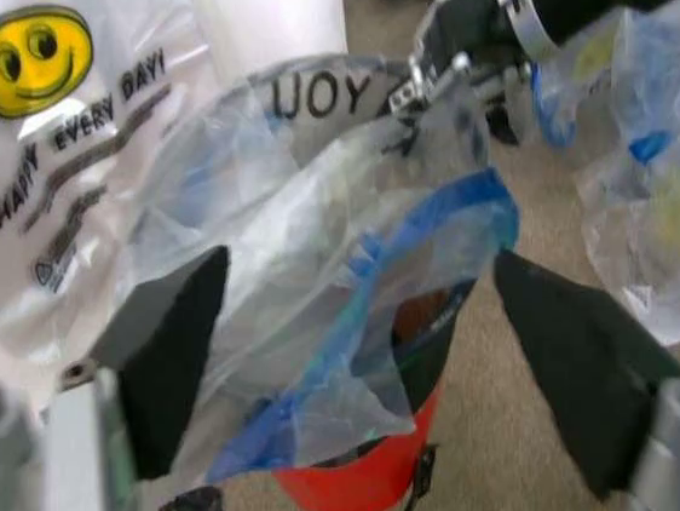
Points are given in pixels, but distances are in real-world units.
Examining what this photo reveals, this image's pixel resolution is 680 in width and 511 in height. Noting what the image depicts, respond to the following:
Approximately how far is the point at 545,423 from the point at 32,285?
0.566 m

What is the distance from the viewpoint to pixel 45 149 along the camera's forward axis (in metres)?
0.374

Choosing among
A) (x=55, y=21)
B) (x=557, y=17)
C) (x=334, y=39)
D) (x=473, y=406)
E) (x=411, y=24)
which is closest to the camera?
(x=557, y=17)

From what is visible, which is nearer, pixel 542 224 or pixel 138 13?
pixel 138 13

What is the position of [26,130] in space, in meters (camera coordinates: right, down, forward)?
(-0.293, -0.088, 0.358)

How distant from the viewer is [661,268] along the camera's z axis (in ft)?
1.728

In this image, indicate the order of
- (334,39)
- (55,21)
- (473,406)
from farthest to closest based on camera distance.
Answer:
1. (334,39)
2. (473,406)
3. (55,21)

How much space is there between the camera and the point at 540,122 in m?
0.657

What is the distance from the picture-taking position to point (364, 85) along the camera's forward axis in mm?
316

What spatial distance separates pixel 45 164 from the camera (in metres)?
0.378

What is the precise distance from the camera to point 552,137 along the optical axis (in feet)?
2.163

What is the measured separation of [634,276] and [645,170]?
109 mm

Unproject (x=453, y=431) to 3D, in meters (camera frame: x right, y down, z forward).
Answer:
(0.139, 0.162, 0.481)

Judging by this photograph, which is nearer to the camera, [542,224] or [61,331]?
[61,331]

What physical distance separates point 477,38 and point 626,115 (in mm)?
408

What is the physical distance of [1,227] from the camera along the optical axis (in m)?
0.335

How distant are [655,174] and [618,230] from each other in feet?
0.219

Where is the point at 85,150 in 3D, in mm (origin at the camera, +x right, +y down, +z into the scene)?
(-262, -81, 396)

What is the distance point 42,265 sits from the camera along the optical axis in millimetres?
379

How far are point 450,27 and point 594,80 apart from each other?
45.7 centimetres

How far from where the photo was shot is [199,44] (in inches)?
17.29

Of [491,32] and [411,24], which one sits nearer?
[491,32]

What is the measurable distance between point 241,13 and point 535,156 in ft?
1.679
